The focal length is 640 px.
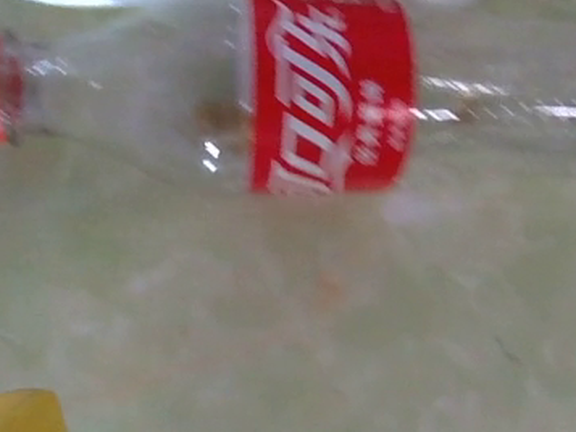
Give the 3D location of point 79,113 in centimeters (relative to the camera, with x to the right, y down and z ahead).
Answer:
(-5.9, -2.9, 18.8)

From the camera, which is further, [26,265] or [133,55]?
[26,265]

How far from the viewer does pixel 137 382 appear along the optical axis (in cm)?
21.0

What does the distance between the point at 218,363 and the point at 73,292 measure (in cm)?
5.1

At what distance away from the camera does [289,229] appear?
0.22m

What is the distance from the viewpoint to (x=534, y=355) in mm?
228

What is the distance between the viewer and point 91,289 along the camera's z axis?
0.697ft

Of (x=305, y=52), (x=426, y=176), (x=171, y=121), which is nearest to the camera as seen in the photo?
(x=305, y=52)

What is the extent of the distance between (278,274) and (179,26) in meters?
0.09

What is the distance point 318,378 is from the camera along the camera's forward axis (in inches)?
8.54

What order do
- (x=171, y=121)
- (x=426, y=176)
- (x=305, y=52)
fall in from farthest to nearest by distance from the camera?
1. (x=426, y=176)
2. (x=171, y=121)
3. (x=305, y=52)

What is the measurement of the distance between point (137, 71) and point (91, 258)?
65 mm

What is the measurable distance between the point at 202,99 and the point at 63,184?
0.203ft

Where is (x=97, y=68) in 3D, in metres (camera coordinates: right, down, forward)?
(-0.054, -0.042, 0.187)

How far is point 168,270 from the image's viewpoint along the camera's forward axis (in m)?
0.22

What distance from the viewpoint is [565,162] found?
24.3 cm

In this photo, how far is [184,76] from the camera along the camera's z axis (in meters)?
0.18

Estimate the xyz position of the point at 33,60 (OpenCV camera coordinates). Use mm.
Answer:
(-70, -43, 184)

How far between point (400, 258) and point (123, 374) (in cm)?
10.0

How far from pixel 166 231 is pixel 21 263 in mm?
45

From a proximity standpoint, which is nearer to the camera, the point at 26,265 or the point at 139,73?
the point at 139,73

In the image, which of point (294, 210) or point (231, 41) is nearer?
point (231, 41)

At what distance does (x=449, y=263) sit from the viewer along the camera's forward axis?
230mm
